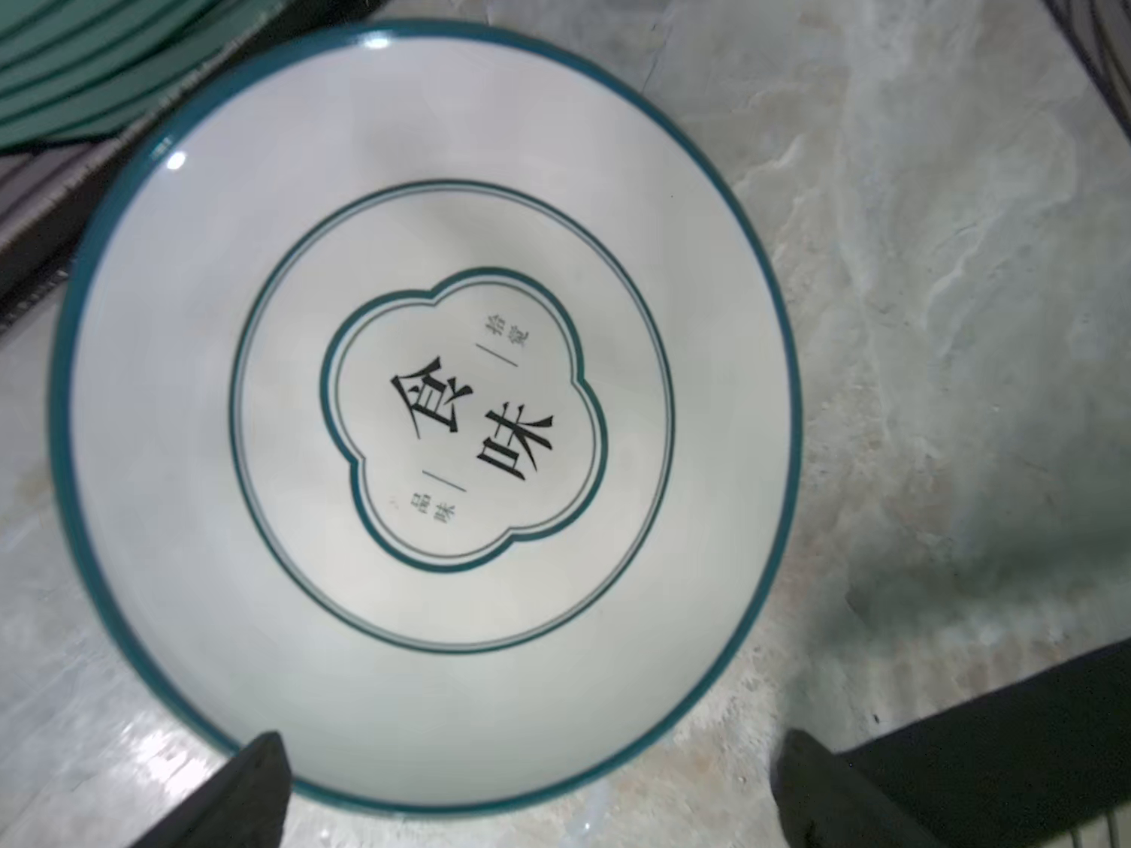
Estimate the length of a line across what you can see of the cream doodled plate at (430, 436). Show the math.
True size ≈ 20.1 cm
Opposite edges: (50, 417), (799, 417)
Apparent size = 799 - 50 = 749 px
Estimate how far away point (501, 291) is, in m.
0.159
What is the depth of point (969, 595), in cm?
20.2
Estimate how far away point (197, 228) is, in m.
0.132
